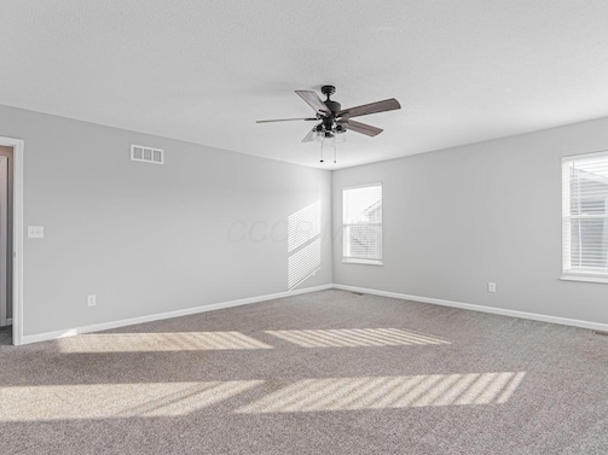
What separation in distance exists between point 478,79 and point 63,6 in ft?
10.2

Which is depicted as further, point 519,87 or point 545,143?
point 545,143

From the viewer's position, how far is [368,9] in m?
2.22

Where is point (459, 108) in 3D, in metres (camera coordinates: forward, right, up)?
(3.88, 1.65, 1.26)

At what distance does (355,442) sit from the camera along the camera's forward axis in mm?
2043

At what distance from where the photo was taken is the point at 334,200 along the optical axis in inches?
291

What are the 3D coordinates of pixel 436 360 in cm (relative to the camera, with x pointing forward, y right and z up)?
(332, 121, -121)

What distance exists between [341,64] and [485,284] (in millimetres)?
3900

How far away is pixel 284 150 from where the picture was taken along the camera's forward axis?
5.65 metres

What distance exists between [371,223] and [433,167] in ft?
5.03

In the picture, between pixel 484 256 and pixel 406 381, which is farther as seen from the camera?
pixel 484 256

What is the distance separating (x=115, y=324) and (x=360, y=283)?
4161 mm

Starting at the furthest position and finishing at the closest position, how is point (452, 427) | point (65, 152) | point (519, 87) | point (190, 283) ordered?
1. point (190, 283)
2. point (65, 152)
3. point (519, 87)
4. point (452, 427)

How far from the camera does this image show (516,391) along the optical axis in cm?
267

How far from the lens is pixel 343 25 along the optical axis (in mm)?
2395

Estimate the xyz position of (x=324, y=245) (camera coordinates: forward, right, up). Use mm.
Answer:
(7244, 407, -362)

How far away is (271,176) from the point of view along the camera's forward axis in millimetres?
6276

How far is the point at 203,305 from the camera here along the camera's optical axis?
5.33m

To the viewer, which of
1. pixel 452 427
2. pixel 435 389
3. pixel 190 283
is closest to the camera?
pixel 452 427

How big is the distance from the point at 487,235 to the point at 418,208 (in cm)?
116

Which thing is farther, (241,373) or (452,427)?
(241,373)

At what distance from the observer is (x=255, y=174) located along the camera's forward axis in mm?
6038

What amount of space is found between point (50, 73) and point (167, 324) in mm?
2988
